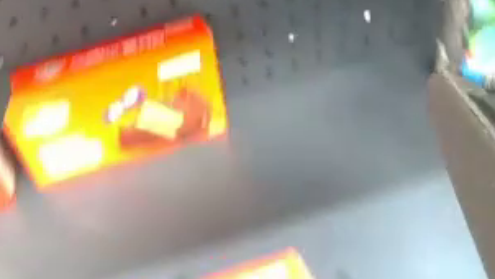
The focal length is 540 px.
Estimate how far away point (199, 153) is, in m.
0.453
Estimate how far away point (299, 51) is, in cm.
48.6
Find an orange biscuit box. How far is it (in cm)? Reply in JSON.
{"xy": [117, 100], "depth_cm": 42.1}
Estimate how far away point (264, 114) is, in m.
0.480
